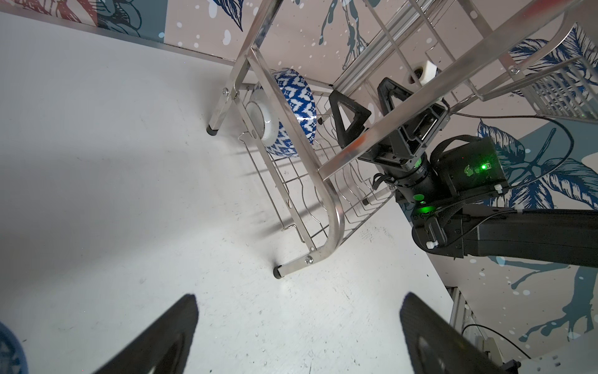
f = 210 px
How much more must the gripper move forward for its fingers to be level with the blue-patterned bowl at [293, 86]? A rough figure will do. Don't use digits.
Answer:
twenty-two centimetres
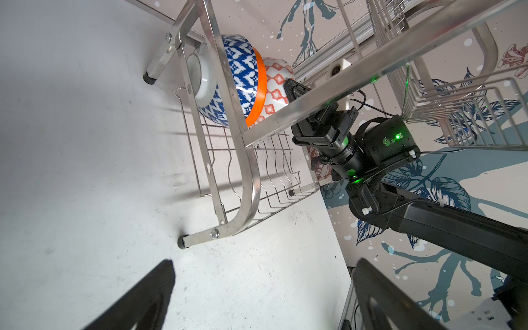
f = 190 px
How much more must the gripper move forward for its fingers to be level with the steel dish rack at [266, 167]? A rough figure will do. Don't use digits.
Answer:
thirty-three centimetres
